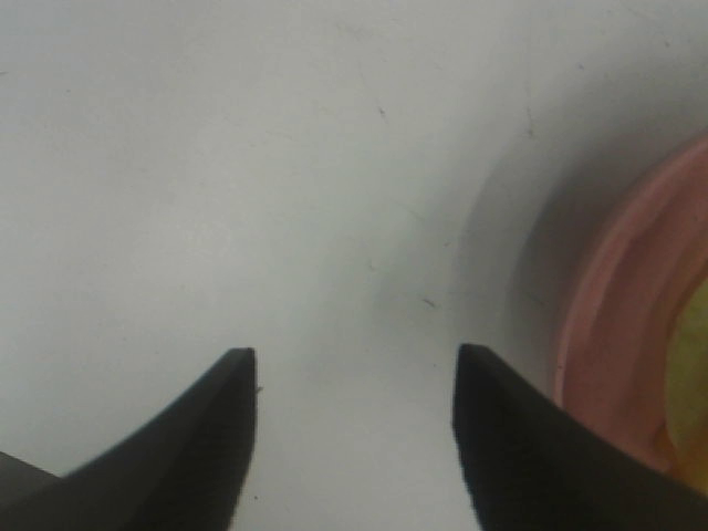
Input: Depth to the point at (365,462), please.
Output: Roughly 23.4 cm.
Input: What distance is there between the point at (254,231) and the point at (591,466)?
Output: Roughly 17.2 cm.
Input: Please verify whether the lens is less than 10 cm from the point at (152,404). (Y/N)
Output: N.
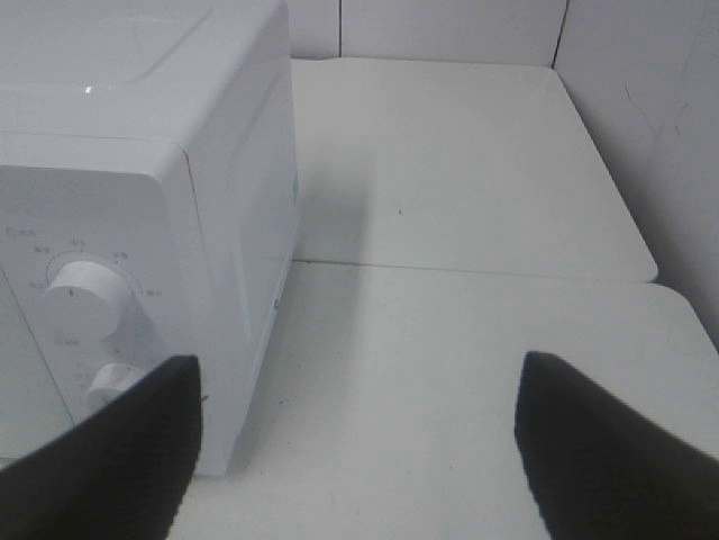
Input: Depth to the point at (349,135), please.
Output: Roughly 82.4 cm.
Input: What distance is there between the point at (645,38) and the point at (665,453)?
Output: Roughly 75.7 cm.
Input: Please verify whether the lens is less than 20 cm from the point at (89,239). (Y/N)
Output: N.
